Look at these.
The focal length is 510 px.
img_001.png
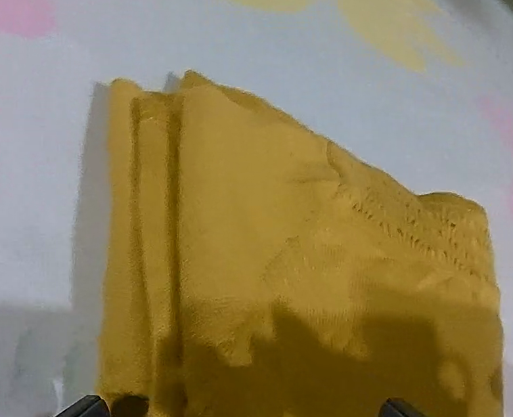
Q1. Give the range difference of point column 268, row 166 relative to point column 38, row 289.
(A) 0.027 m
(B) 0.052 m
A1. (B) 0.052 m

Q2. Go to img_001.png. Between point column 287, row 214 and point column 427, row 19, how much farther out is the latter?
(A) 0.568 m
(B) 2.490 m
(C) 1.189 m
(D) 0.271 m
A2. (D) 0.271 m

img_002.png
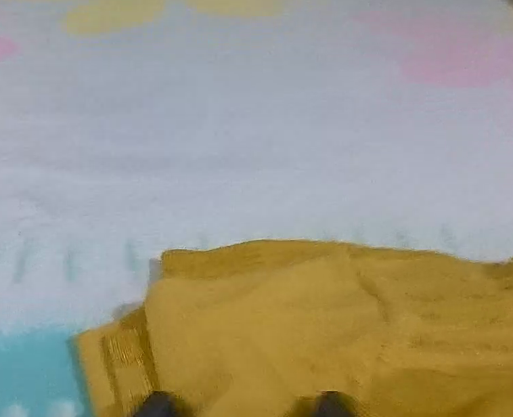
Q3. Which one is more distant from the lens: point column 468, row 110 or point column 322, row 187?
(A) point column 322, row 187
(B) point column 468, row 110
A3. (B) point column 468, row 110

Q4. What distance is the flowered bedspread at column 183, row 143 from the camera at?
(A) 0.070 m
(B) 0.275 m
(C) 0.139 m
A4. (B) 0.275 m

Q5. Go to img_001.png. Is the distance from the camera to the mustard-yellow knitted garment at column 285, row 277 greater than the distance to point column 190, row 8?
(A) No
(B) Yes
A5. (A) No

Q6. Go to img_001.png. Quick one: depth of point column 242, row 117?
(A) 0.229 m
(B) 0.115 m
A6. (A) 0.229 m

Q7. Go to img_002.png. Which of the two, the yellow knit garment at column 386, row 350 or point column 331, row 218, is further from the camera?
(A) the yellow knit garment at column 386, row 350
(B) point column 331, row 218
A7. (B) point column 331, row 218

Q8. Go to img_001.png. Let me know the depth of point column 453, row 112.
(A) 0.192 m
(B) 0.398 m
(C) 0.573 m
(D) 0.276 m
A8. (B) 0.398 m

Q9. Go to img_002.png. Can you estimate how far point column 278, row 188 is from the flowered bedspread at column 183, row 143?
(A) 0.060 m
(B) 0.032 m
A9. (A) 0.060 m

